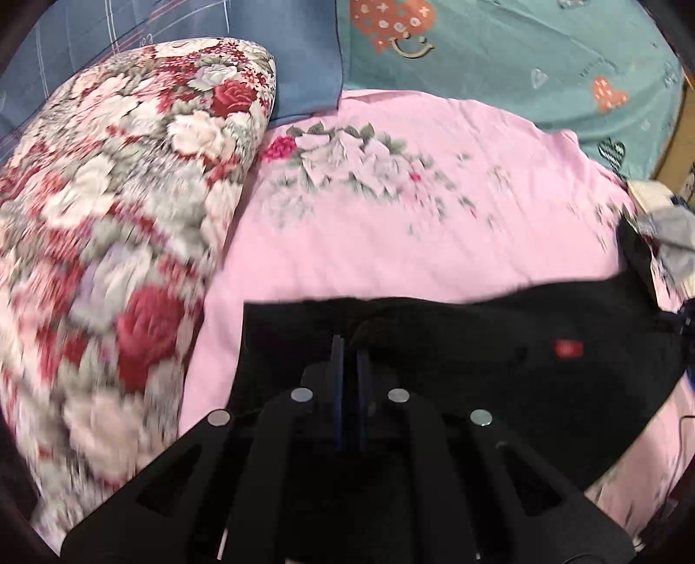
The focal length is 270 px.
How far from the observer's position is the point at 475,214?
0.312m

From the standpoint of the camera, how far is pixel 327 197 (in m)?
0.310

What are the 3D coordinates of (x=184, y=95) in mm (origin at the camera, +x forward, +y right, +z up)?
(207, -182, 205)

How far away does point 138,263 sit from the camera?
14.8 centimetres

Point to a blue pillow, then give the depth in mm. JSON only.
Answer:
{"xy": [302, 69], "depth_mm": 341}

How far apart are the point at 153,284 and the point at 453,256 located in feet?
0.924

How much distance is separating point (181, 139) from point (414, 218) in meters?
0.269

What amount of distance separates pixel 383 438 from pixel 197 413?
183 millimetres

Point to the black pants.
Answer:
(500, 347)

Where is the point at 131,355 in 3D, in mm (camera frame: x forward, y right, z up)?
(128, -141, -51)

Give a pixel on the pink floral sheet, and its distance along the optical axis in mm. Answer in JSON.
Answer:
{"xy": [413, 243], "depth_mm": 280}

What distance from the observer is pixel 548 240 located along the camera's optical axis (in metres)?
0.299

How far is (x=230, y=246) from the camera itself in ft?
0.865

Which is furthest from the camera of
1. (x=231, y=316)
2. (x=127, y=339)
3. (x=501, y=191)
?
(x=501, y=191)

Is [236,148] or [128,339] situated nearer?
[128,339]

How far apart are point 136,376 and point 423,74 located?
0.616 metres

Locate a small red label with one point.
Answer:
[567,348]

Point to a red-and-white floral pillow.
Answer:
(109, 243)

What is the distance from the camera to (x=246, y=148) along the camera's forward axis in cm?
27.0

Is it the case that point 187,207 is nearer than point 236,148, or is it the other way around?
point 187,207

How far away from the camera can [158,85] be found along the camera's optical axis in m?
0.195

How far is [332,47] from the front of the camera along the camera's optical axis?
0.313 meters
